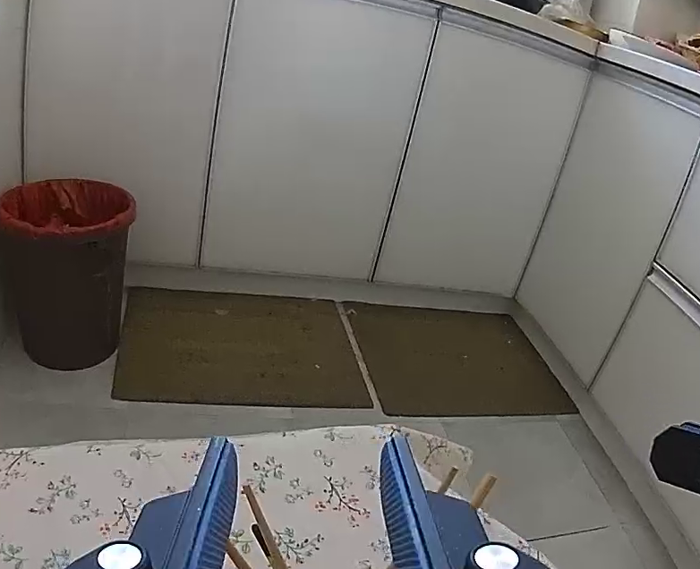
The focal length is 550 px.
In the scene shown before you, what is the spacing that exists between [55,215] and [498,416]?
0.99m

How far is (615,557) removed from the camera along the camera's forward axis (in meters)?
0.82

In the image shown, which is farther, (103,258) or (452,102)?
(452,102)

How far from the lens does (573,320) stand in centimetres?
118.8

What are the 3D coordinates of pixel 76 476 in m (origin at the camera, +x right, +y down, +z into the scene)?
(-0.255, 0.178, 0.449)

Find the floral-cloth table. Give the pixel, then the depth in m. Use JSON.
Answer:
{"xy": [63, 514], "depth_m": 0.412}

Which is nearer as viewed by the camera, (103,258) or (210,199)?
(103,258)

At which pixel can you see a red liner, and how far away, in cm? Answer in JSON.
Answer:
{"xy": [65, 207], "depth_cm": 96.5}

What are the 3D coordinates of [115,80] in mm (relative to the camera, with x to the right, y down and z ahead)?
(-442, -401, 945)

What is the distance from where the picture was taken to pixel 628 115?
3.385ft

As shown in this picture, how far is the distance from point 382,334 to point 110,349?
61.5cm

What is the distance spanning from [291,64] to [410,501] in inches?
40.72

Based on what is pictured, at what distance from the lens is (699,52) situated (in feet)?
3.64

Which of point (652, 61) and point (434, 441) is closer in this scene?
point (434, 441)

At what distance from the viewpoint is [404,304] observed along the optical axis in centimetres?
140.4

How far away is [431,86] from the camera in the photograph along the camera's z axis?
109.0 cm

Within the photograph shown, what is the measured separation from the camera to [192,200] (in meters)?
1.11

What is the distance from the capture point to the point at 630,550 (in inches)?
32.99

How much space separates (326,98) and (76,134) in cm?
50.6
